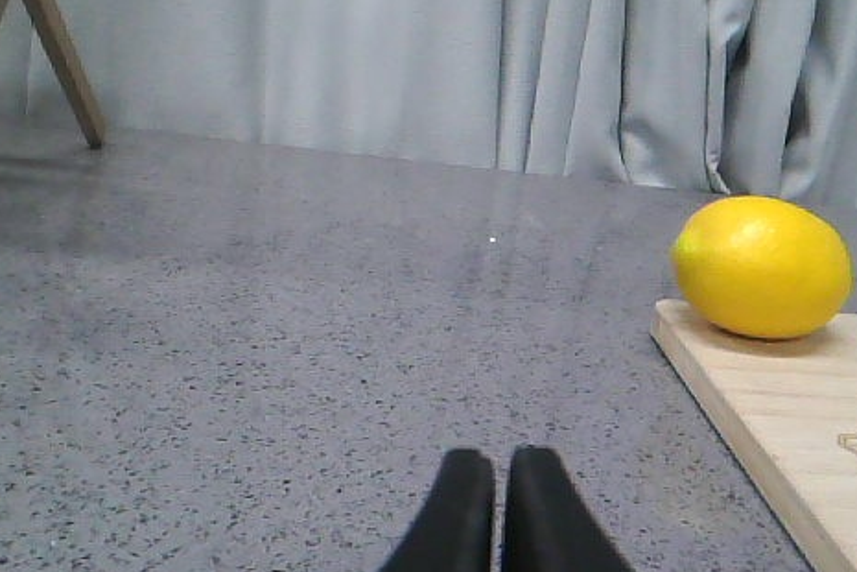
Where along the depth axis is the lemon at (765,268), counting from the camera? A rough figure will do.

The depth is 39 cm.

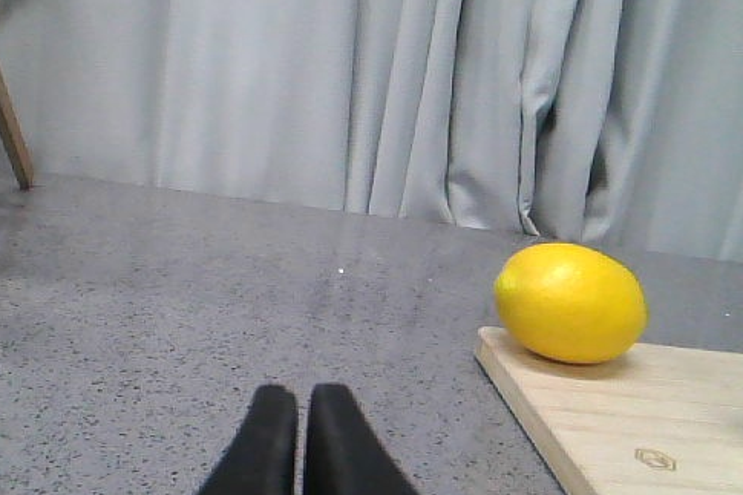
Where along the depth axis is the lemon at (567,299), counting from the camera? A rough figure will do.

The depth is 39 cm.

